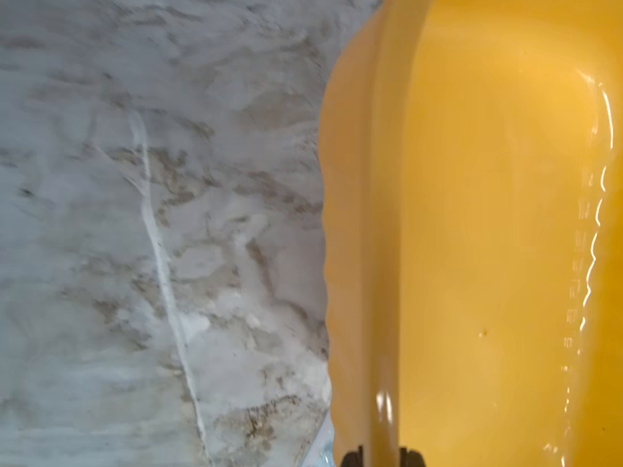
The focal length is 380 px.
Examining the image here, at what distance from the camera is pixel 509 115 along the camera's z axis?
0.135 meters

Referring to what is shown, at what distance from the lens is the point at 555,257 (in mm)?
147

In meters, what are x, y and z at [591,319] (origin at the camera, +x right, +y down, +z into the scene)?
(0.129, 0.037, 0.153)

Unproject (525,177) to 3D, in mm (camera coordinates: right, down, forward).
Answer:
(85, -21, 139)

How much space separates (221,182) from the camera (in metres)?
0.288

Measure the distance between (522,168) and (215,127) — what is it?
0.714ft

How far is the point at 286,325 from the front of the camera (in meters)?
0.287

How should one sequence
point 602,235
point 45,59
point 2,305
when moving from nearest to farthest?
point 602,235, point 2,305, point 45,59

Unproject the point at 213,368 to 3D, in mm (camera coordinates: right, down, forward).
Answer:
(-61, 84, 264)

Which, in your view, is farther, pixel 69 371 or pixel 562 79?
pixel 69 371

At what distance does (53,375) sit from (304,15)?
0.297 m

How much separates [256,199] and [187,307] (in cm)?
8.4

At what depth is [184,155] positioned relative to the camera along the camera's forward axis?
0.282 metres

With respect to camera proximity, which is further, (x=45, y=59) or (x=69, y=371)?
(x=45, y=59)

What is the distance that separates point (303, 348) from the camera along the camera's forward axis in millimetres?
289

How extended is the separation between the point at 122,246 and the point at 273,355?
115 mm

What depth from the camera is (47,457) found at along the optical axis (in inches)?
8.94

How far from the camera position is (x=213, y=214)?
0.282 m

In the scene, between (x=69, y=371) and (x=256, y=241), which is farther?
(x=256, y=241)

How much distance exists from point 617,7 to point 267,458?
29.4 cm

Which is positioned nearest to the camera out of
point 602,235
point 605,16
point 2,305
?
point 605,16

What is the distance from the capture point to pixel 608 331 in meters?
0.149

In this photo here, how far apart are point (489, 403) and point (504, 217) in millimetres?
76
